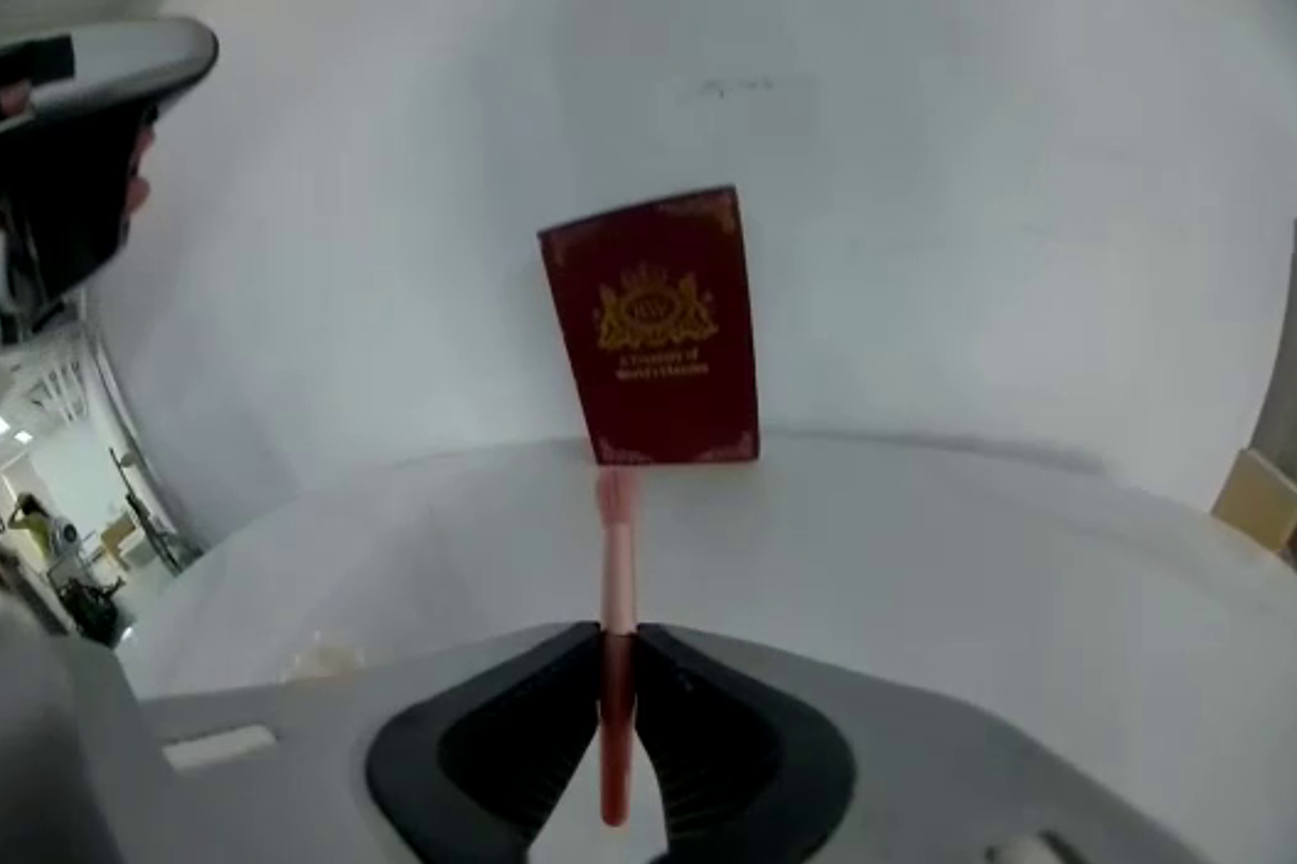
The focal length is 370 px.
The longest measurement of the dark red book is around 20.3 centimeters.
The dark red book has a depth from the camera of 25.8 centimeters.
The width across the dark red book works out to 14.3 centimeters.
